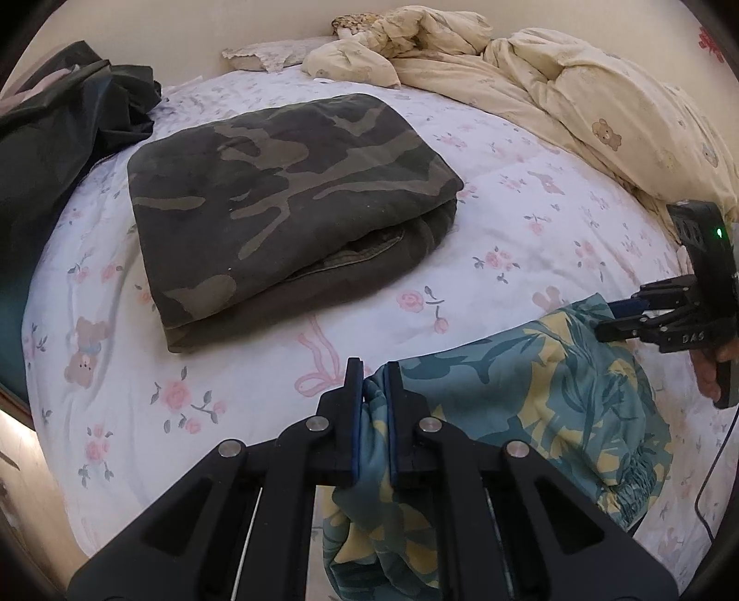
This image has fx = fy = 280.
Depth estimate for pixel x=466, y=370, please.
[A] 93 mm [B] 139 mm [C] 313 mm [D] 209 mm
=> B
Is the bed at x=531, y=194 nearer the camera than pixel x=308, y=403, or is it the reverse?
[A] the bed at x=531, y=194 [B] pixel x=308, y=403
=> B
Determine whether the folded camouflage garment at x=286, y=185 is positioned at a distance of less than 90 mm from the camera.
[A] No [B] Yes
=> A
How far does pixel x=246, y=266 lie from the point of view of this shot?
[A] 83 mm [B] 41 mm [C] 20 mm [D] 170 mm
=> D
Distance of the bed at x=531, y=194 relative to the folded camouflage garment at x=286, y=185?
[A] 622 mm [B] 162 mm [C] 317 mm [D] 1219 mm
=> C
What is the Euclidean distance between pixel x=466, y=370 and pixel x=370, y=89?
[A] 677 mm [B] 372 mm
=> A
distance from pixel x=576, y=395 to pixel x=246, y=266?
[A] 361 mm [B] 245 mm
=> B
